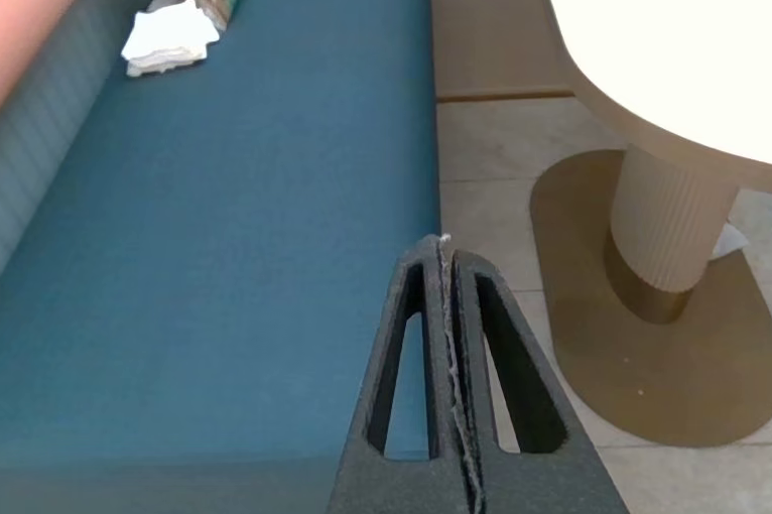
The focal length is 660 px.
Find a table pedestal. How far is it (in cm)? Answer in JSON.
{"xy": [668, 342], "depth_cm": 117.1}
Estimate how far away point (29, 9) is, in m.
0.78
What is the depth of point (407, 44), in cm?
101.7
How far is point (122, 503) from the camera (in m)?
0.66
